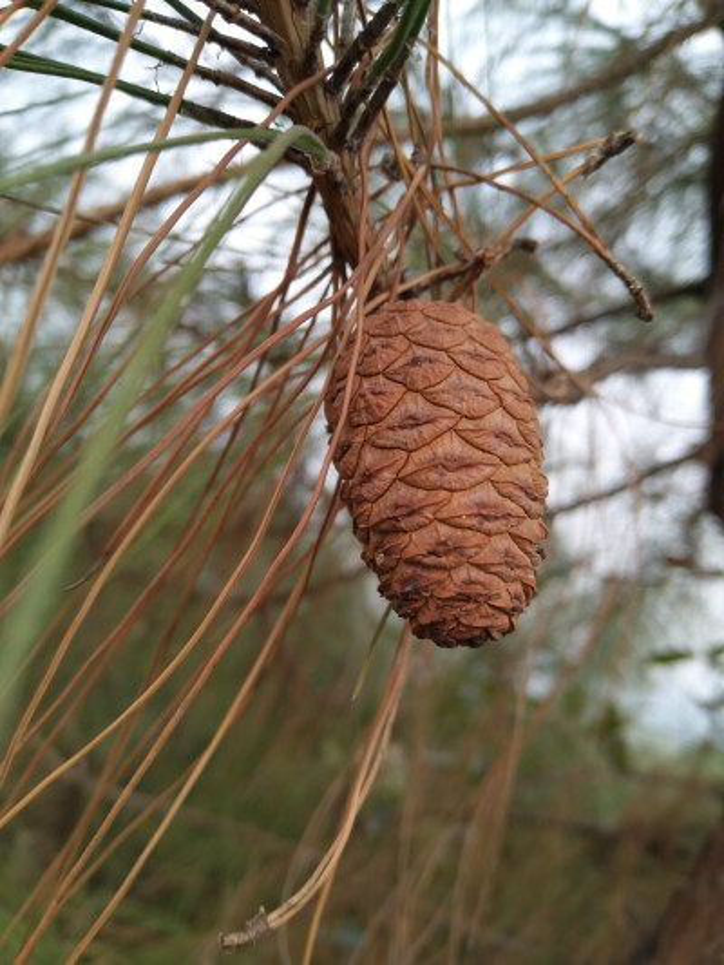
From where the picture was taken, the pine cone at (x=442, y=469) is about 12.6 inches away.
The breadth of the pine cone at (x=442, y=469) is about 1.8 inches.
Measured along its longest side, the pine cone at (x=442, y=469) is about 3.1 inches.
